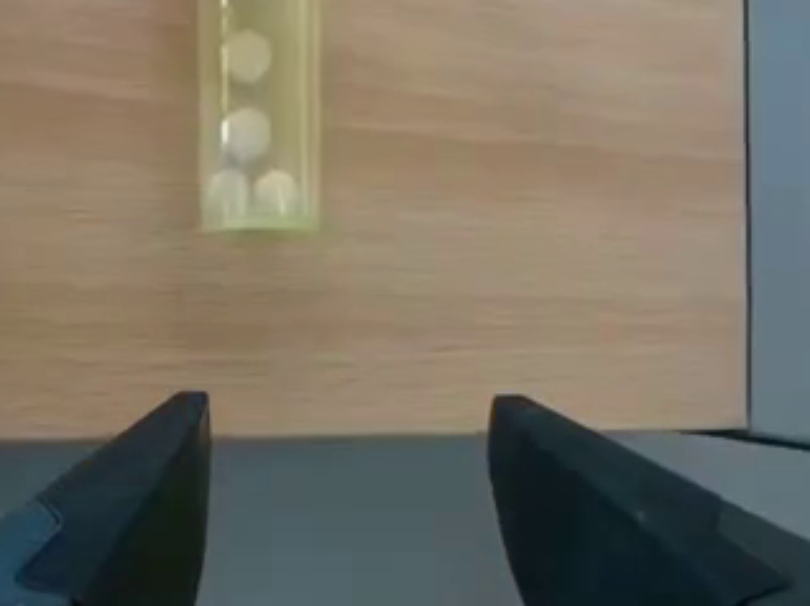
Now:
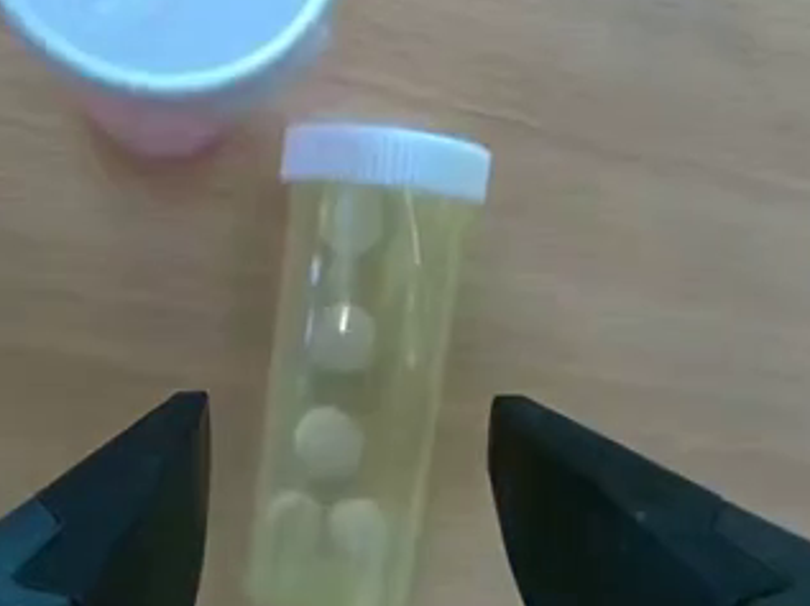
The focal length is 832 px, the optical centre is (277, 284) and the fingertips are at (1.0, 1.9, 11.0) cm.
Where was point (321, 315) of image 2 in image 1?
[232, 39]
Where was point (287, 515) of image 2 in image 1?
[224, 186]
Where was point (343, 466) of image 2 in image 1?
[260, 147]
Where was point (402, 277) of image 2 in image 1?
[284, 5]
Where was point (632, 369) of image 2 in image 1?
[447, 86]
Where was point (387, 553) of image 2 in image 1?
[297, 208]
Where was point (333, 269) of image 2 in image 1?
[235, 6]
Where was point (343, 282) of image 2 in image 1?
[243, 15]
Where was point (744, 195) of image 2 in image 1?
out of view
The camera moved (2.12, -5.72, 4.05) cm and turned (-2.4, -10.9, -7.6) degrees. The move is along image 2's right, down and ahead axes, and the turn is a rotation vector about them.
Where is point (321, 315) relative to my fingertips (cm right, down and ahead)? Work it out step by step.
In image 1: (232, 39)
Lens distortion: small
With the camera's turn undone = (232, 39) rotated by (2.4, 10.9, 7.6) degrees = (427, 4)
Shift in y = 4 - 315 = -311 px
Pixels from centre = 4 - 284 = -280 px
Depth = (focal length * move down - pixels from centre * move ahead) / shift = (832 * (-5.72) - (-280) * 4.05) / (-311) = (-4759.04 - (-1134)) / (-311) = -3625.04 / (-311) = 11.7 cm
Right of the camera = (x - centre x) * depth / focal length = (321 - 277) * 11.7 / 832 = 0.6 cm
Down from the camera = (y - centre y) * depth / focal length = (315 - 284) * 11.7 / 832 = 0.4 cm
Offset = (right, down, depth) - fingertips = (0.6, 0.4, 11.7) - (1.0, 1.9, 11.0) = (-0.4, -1.5, 0.7) cm
Would closing now pinch that exact spot? maybe
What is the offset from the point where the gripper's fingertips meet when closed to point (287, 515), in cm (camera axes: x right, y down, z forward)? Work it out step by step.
In image 1: (224, 186)
Lens distortion: small
With the camera's turn undone = (224, 186) rotated by (2.4, 10.9, 7.6) degrees = (399, 154)
Shift in y = 154 - 515 = -361 px
Pixels from centre = 154 - 284 = -130 px
Depth = (focal length * move down - pixels from centre * move ahead) / shift = (832 * (-5.72) - (-130) * 4.05) / (-361) = (-4759.04 - (-526.5)) / (-361) = -4232.54 / (-361) = 11.7 cm
Right of the camera = (x - centre x) * depth / focal length = (287 - 277) * 11.7 / 832 = 0.1 cm
Down from the camera = (y - centre y) * depth / focal length = (515 - 284) * 11.7 / 832 = 3.2 cm
Offset = (right, down, depth) - fingertips = (0.1, 3.2, 11.7) - (1.0, 1.9, 11.0) = (-0.9, 1.3, 0.7) cm
Would closing now pinch that exact spot? maybe
